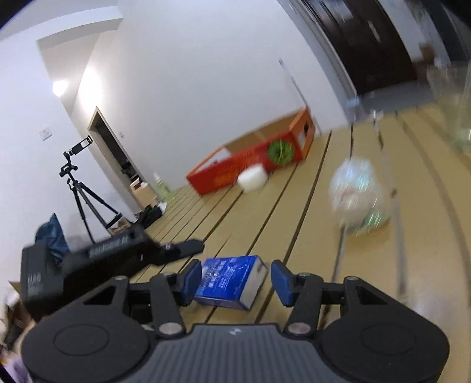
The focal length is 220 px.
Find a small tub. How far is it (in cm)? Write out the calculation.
Location: (253, 178)
Opposite edges: (239, 186), (266, 171)
Apparent span = sqrt((266 - 239)^2 + (186 - 171)^2) = 31 px
True span: about 6.4 cm
Distance = focal length * true span / apparent span = 220 * 6.4 / 31 = 45.4 cm
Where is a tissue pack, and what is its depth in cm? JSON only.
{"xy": [232, 281], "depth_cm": 19.8}
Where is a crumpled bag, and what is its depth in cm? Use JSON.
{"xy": [358, 196], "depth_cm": 16.8}
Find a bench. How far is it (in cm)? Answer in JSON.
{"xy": [294, 235], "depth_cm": 25.3}
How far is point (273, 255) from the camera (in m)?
0.244
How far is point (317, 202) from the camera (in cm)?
28.2
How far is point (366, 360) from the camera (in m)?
0.038
